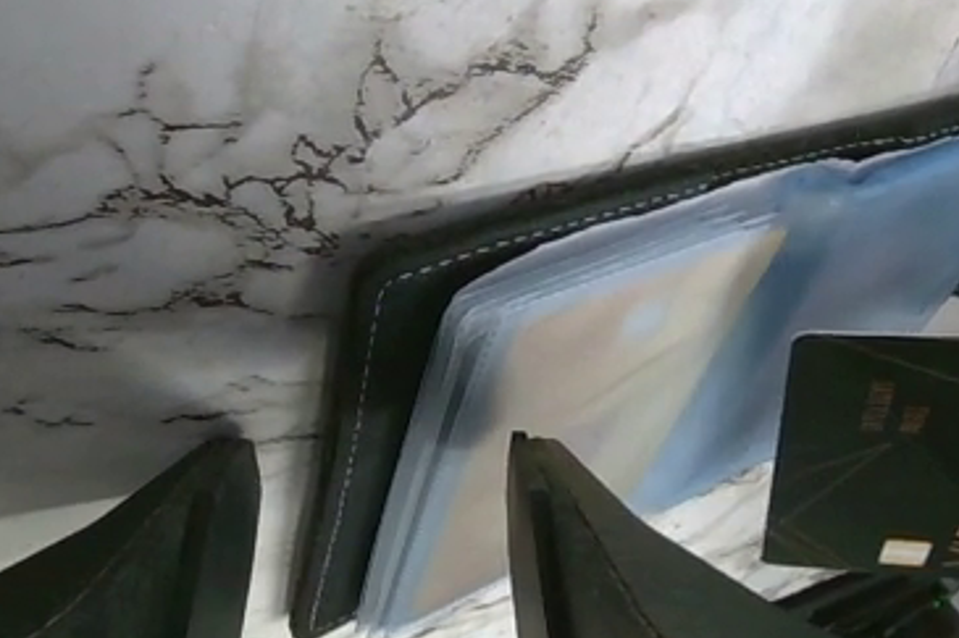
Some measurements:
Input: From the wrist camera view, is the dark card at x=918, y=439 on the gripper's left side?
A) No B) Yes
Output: A
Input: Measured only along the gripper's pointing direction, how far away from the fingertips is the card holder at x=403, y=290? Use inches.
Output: 0.2 in
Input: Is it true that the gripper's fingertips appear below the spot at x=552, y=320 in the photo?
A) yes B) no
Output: A
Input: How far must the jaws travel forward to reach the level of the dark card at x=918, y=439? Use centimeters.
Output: 1.7 cm
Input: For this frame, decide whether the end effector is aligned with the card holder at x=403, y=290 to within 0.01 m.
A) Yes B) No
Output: B
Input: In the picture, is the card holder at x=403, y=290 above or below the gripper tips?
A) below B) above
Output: B
